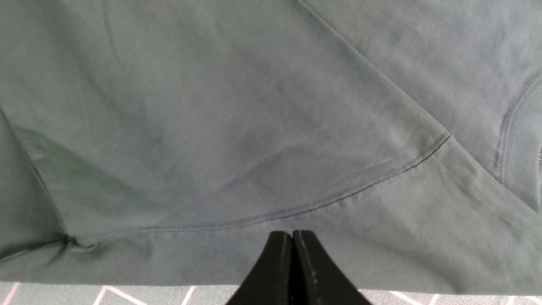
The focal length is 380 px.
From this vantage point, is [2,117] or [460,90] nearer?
[2,117]

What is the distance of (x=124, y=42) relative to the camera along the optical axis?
0.806ft

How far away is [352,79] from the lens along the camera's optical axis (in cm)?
25.7

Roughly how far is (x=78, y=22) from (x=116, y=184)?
0.10 metres

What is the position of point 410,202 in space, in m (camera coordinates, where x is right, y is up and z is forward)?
(0.087, -0.028, 0.255)

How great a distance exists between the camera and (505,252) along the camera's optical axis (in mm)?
258

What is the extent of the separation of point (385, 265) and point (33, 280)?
22.0cm

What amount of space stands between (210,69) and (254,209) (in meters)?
0.10

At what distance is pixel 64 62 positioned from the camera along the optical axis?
0.24 m

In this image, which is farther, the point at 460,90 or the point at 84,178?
the point at 460,90

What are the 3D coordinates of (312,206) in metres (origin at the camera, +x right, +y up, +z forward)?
(0.022, -0.031, 0.252)

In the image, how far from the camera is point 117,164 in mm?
241

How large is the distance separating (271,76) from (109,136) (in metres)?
0.11

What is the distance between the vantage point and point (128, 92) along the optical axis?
0.24 metres

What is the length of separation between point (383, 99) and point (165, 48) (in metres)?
0.15

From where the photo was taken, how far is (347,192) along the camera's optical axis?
0.25 metres

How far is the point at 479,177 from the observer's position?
0.26 m

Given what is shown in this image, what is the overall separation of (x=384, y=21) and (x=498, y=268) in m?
0.18

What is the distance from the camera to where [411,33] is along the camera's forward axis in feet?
0.86

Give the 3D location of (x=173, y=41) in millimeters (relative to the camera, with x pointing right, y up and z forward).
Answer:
(-68, 76, 248)
